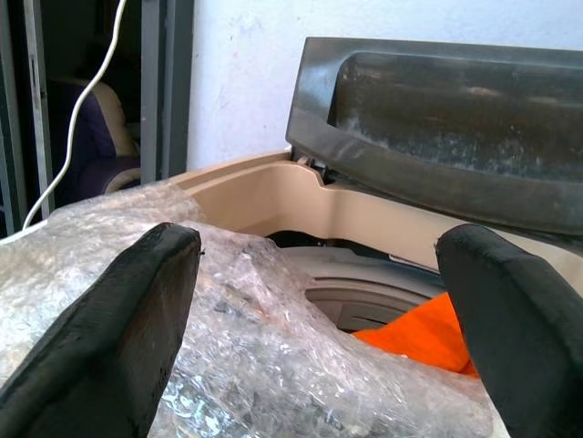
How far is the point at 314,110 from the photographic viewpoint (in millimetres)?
454

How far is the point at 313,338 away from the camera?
162mm

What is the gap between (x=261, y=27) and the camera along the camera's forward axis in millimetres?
664

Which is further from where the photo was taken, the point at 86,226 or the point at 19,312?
the point at 86,226

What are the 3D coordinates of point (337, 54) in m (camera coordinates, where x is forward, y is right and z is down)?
(0.441, 0.057, -0.192)

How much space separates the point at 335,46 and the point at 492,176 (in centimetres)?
23.5

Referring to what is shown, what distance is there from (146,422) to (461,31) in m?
0.62

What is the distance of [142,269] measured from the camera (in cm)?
7.1

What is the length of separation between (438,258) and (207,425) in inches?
4.05

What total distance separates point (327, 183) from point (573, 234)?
0.825 feet

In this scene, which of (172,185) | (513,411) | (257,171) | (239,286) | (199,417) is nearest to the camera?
(513,411)

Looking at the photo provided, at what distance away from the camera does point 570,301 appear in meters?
0.06

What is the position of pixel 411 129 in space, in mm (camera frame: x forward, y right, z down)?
(408, 134, -95)

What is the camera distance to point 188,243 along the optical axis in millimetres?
90

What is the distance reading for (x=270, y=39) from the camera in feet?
2.17

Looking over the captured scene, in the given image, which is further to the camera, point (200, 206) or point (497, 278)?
point (200, 206)

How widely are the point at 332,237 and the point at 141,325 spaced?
41.3 centimetres

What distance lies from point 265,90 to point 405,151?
0.37 m

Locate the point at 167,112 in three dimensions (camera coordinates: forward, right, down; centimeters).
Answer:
(76.8, -25.6, -21.2)

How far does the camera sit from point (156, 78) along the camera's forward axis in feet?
2.42

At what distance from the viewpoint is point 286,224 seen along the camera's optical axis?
18.99 inches

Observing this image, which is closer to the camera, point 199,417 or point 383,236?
point 199,417

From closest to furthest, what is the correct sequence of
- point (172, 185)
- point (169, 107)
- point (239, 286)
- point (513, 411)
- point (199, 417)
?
point (513, 411) < point (199, 417) < point (239, 286) < point (172, 185) < point (169, 107)
